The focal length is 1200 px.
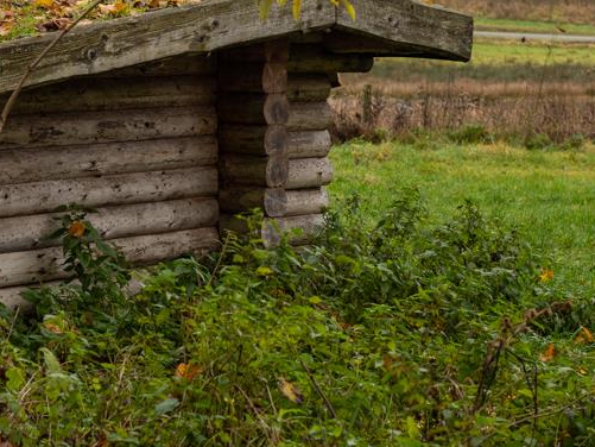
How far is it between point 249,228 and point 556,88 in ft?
67.2

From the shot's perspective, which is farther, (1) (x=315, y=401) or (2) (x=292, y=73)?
(2) (x=292, y=73)

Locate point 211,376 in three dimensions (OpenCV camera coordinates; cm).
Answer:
(-32, 57, 456)

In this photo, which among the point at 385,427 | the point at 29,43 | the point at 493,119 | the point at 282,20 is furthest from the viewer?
the point at 493,119

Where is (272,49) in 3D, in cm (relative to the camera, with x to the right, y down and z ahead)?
(-16, -113, 774)

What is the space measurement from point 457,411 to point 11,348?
215 cm

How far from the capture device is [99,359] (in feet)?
19.6

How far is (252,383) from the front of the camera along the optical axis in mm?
4528

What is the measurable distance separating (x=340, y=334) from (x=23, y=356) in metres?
1.66

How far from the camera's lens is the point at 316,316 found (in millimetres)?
5118

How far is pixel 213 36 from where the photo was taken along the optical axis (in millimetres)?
6920

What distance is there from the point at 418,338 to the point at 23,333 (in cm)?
209

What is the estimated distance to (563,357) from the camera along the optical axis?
646cm

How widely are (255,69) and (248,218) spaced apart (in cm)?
100

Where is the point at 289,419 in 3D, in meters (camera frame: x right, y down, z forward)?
(-0.03, 0.68, 4.22)

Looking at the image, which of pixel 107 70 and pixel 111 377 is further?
pixel 107 70

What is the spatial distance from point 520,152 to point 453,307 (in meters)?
11.9

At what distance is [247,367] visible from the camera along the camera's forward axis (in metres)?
4.52

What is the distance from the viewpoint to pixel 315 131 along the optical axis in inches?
336

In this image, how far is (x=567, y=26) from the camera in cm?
5606

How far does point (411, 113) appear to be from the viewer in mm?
21687

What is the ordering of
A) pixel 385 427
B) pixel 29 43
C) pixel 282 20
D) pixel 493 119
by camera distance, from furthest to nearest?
pixel 493 119 > pixel 282 20 > pixel 29 43 > pixel 385 427
